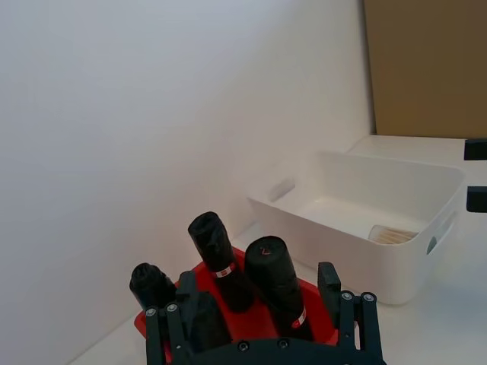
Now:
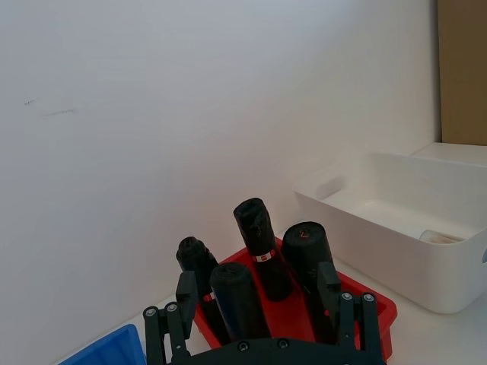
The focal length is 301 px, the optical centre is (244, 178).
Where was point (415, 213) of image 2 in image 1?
[361, 207]
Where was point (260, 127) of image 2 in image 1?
[207, 133]
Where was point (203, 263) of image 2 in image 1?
[160, 292]
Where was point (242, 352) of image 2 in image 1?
on the gripper
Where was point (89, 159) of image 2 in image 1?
[11, 185]
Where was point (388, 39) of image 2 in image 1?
[324, 38]
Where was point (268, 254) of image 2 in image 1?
[228, 268]
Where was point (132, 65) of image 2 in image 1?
[55, 73]
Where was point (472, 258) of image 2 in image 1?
[419, 252]
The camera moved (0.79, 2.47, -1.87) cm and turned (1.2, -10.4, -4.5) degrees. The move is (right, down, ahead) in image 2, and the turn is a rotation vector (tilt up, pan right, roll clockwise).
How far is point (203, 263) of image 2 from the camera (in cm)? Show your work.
In image 1: (160, 292)
Lens distortion: small
With the camera's turn undone = (160, 292) rotated by (-1.2, 10.4, 4.5) degrees = (208, 290)
Shift in y = 290 − 263 = 27 px
Pixels from centre = 290 − 178 = 112 px
Depth = (focal length × move down − pixels from centre × move ahead) / shift = (301 × 2.47 − 112 × (-1.87)) / 27 = (743.47 − (-209.44)) / 27 = 952.91 / 27 = 35.3 cm
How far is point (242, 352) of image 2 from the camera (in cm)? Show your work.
In image 1: it moves with the camera, so can't triangulate
Depth ≈ 12.3 cm
